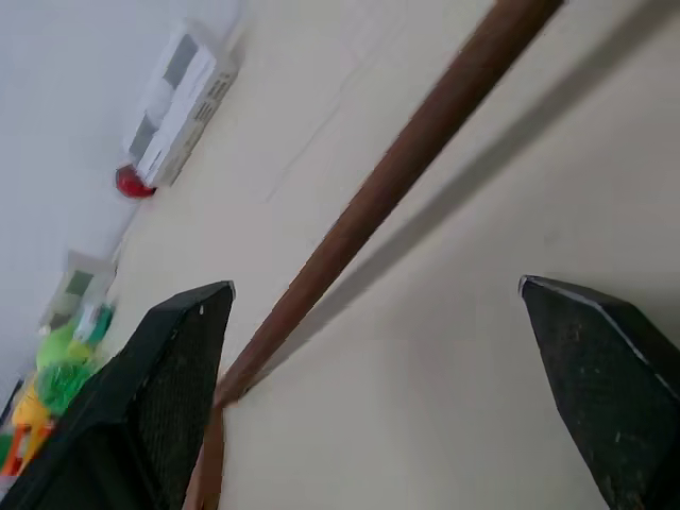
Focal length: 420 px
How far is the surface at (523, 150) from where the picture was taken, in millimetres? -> Close to 116 millimetres.
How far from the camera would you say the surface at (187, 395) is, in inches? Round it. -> I'd estimate 3 inches.
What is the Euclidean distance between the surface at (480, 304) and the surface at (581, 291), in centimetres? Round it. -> Estimated: 3 centimetres.
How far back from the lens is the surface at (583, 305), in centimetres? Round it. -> Roughly 7 centimetres from the viewpoint.
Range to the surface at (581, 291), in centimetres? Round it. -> Close to 8 centimetres.
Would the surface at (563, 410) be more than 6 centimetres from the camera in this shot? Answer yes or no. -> yes
